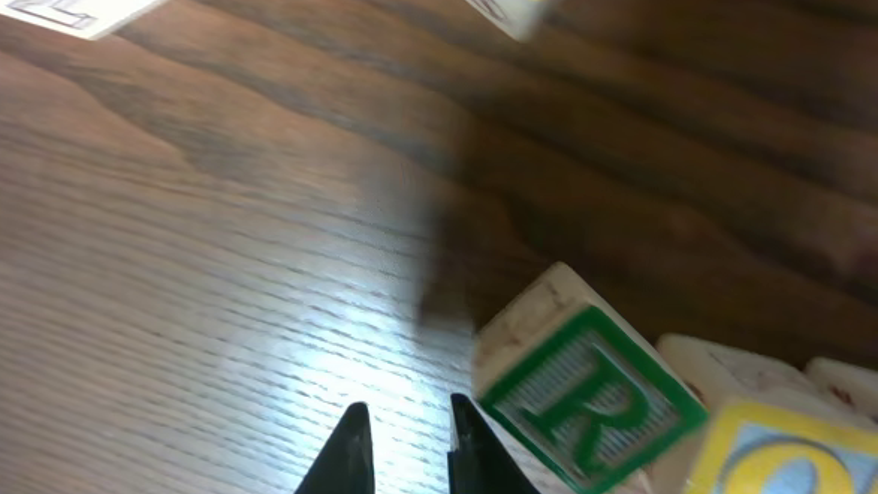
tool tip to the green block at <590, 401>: 0.037 m.
